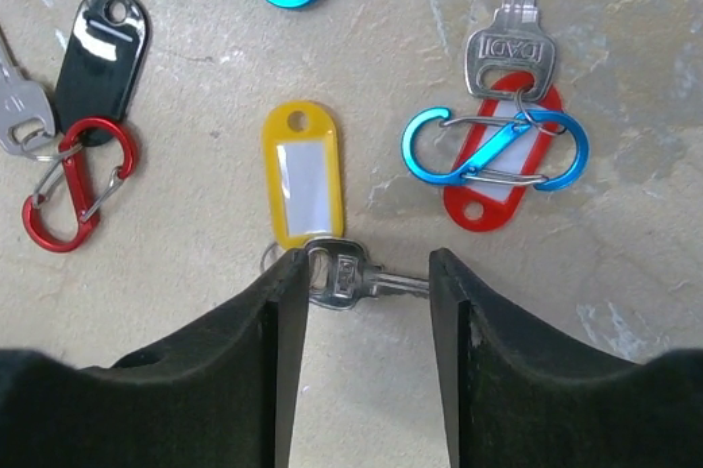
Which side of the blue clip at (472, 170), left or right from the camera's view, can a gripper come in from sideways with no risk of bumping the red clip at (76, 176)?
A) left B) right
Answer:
B
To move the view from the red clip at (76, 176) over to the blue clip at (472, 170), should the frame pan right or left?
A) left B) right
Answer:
B
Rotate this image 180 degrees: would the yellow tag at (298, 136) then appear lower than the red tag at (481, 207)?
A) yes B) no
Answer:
A
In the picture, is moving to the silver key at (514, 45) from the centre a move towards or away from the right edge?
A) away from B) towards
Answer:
B
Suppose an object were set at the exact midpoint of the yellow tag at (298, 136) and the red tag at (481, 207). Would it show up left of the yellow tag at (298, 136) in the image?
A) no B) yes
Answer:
A
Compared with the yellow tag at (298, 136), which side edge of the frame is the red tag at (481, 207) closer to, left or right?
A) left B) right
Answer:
B
